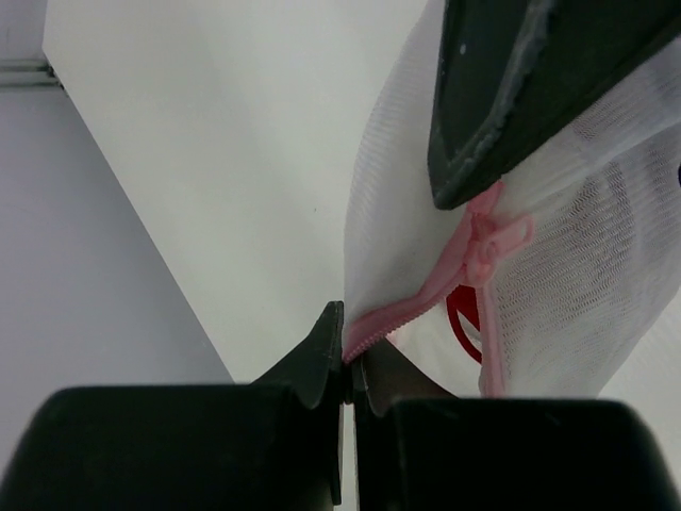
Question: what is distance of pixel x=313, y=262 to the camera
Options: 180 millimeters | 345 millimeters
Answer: 345 millimeters

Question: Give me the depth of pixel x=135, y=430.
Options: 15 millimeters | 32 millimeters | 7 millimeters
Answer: 32 millimeters

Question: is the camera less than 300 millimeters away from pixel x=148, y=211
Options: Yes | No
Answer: No

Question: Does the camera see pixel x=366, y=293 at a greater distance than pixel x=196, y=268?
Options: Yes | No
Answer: No

